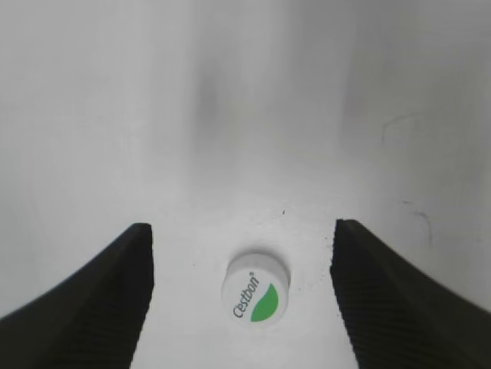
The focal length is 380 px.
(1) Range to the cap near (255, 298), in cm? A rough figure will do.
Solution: 18cm
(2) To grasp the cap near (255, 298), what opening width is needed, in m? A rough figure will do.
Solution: 0.03m
